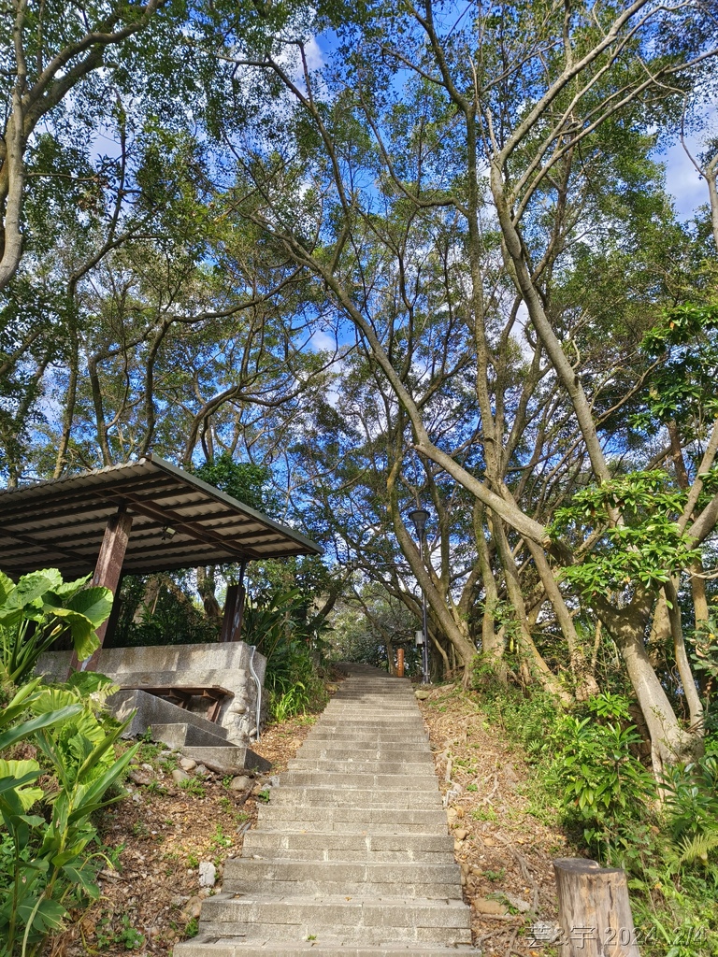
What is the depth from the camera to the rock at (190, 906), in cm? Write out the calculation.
Edge pixels: (192, 896), (192, 919)
Real size across the view ≈ 15.4 cm
Apparent size = 919 - 896 = 23 px
Focal length ≈ 580 px
Depth = focal length × real size / apparent size = 580 × 15.4 / 23 = 388.3 cm
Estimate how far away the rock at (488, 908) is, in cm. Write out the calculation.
Edge pixels: (472, 904), (508, 909)
Real size across the view ≈ 25.2 cm
Apparent size = √((508 - 472)² + (909 - 904)²) = 36 px
Depth = focal length × real size / apparent size = 580 × 25.2 / 36 = 406.0 cm
